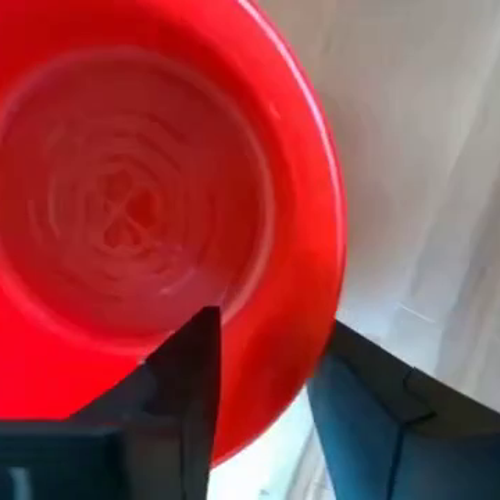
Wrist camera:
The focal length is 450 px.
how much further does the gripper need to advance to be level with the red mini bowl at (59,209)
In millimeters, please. 33
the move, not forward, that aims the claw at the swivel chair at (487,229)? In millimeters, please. not visible
